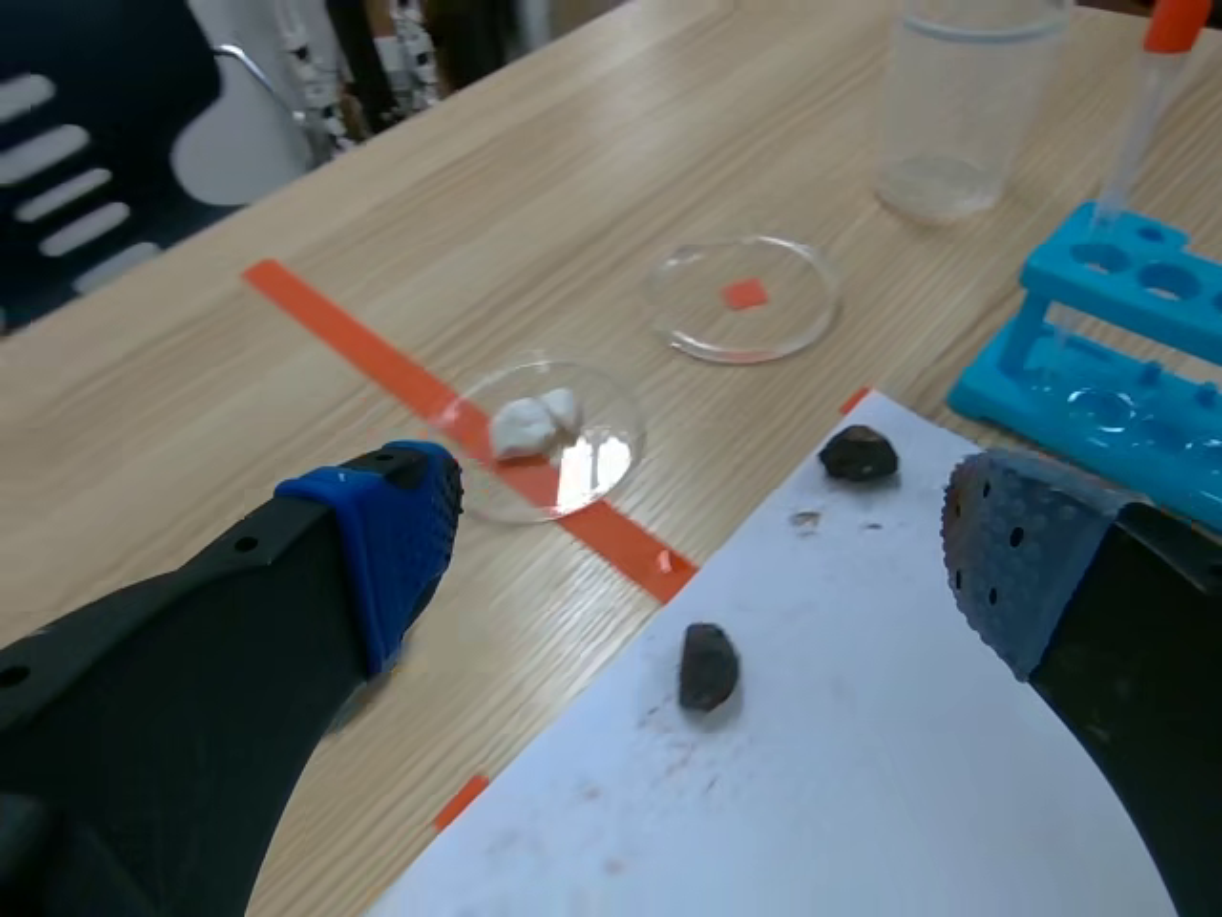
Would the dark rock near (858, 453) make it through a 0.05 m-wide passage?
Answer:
yes
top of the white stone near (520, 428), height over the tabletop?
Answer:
0.015 m
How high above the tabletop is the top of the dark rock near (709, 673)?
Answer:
0.018 m
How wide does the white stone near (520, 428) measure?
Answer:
0.028 m
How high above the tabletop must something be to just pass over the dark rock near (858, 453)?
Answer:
0.022 m
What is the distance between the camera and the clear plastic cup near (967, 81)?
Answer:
0.340 m
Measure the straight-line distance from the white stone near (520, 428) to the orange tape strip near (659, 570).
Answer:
0.085 m
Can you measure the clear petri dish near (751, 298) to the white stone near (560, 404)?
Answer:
0.115 m
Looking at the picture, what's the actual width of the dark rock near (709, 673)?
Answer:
0.018 m
